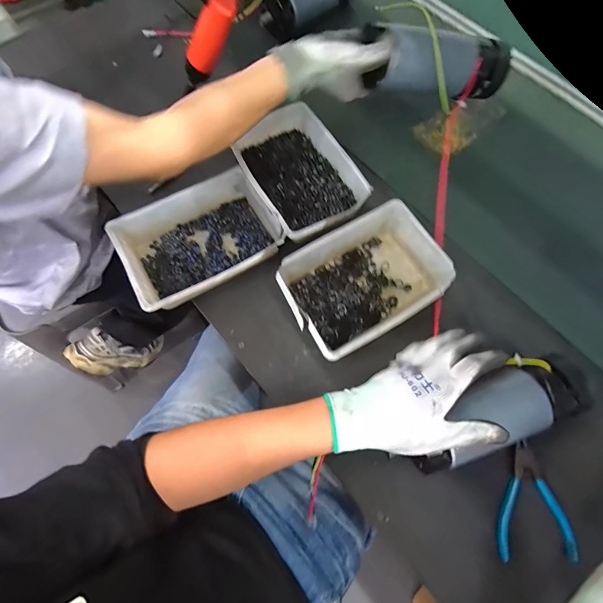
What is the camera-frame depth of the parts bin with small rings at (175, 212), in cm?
46.1
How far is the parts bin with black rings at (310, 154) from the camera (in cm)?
50.6
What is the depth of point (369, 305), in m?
0.42
